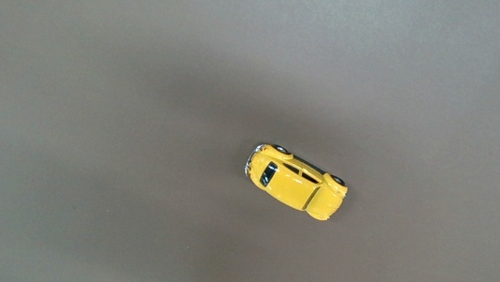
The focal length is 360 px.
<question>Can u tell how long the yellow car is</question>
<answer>10.6 cm</answer>
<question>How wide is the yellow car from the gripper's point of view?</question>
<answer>4.8 cm</answer>
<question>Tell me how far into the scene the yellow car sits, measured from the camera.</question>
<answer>35.7 cm</answer>
